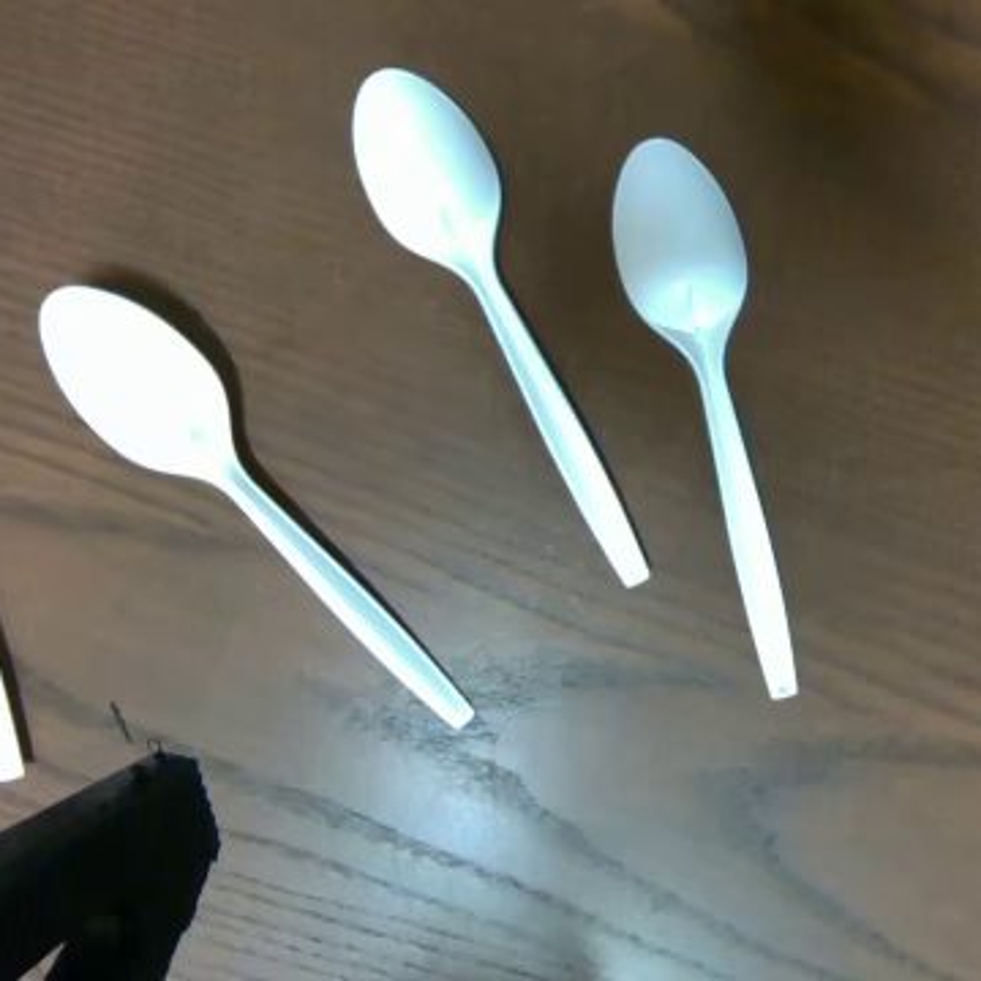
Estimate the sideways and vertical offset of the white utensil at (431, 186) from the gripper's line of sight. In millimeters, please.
Left: 52 millimeters / up: 39 millimeters

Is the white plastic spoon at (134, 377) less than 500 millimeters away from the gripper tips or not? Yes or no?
Yes

